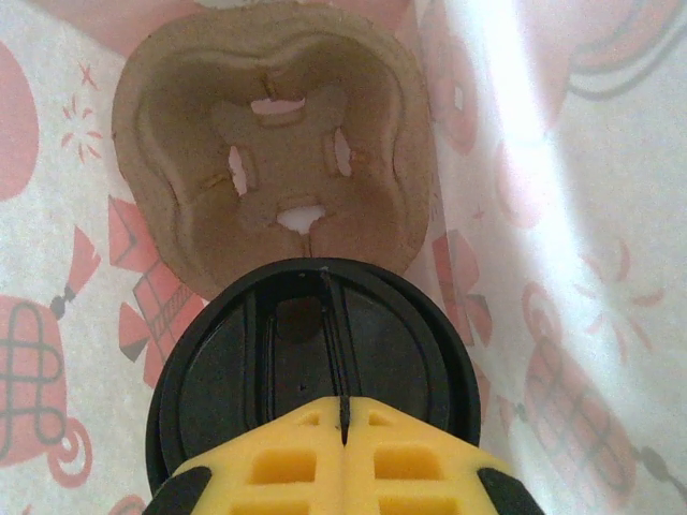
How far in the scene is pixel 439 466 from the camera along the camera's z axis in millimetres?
68

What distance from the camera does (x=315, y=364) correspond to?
0.435 ft

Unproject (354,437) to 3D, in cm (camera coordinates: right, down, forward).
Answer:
(0.2, 3.0, 7.3)

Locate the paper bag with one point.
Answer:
(537, 215)

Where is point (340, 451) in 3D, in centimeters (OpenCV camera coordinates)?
(0.0, 3.1, 6.8)

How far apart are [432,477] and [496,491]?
0.015 m

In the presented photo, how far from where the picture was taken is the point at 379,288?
0.438 feet

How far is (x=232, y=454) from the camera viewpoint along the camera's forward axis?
67mm

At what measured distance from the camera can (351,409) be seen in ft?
0.275

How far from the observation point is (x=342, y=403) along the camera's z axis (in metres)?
0.086

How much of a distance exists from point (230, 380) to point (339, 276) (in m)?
0.046

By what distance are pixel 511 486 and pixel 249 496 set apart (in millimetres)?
36

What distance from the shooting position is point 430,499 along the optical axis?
0.058 metres

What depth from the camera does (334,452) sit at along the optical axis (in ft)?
0.222

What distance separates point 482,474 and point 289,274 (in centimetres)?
8.8

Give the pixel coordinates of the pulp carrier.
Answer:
(280,129)
